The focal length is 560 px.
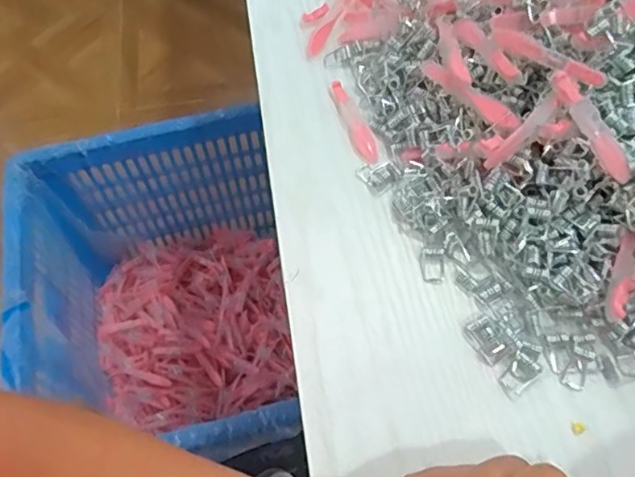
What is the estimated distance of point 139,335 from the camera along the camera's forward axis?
3.260ft

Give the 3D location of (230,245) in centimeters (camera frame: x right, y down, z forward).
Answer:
(-17.7, 1.4, 114.5)

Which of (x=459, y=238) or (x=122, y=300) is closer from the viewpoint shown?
(x=459, y=238)

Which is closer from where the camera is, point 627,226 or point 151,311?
point 627,226

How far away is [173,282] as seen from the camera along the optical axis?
1058 mm

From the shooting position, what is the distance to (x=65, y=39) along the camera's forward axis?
1.592 metres

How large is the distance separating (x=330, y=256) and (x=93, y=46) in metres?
1.477

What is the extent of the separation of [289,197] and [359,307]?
0.313 feet

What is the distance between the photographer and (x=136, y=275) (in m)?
1.049

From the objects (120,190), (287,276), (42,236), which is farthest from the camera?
(120,190)

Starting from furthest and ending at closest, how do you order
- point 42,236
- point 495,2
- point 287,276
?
point 42,236 > point 495,2 > point 287,276

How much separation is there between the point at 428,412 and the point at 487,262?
0.338ft

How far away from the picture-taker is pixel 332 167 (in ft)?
1.311

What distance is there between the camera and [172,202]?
1027 millimetres

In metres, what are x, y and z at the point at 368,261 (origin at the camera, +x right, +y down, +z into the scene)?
(0.033, 0.015, 0.357)

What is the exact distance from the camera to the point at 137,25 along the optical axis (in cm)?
163.8

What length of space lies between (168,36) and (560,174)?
1488 millimetres

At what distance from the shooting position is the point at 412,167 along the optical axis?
0.390 metres

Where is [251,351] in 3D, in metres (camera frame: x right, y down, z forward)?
(-0.117, 0.203, 1.003)

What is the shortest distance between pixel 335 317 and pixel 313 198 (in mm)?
89

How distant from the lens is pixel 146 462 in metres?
0.252

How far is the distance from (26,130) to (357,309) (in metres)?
1.396

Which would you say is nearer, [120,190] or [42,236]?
[42,236]
